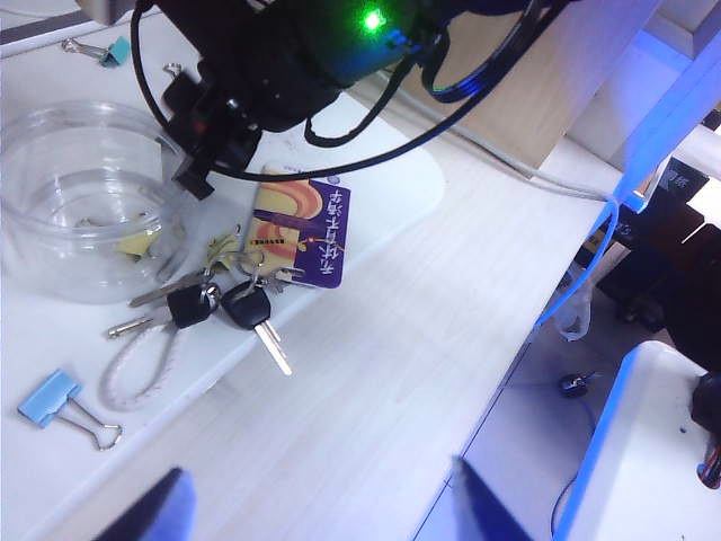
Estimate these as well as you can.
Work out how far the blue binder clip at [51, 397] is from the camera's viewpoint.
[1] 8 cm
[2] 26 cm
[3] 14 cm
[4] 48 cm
2

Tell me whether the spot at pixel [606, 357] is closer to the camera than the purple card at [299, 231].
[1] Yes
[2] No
2

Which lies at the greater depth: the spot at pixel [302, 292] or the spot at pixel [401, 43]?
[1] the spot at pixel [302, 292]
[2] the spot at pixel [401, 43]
1

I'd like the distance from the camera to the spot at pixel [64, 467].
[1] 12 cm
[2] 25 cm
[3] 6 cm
2

